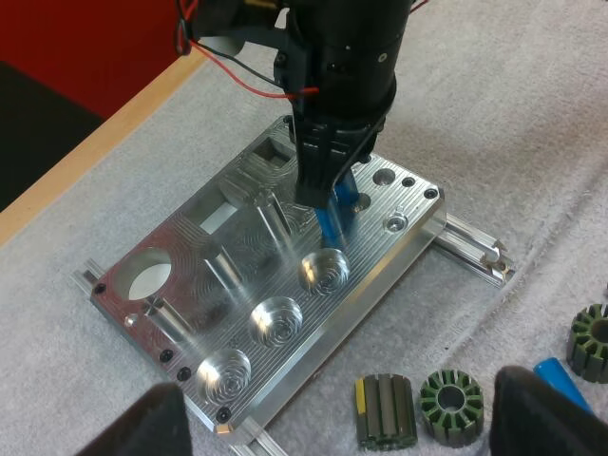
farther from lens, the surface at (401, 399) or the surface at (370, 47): the surface at (401, 399)
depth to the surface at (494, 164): 50.1 centimetres
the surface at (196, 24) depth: 30.0 centimetres
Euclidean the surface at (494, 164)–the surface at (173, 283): 28.6 centimetres
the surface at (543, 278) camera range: 43.0 centimetres
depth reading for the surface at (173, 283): 44.0 centimetres
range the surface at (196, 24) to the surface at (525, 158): 31.4 centimetres
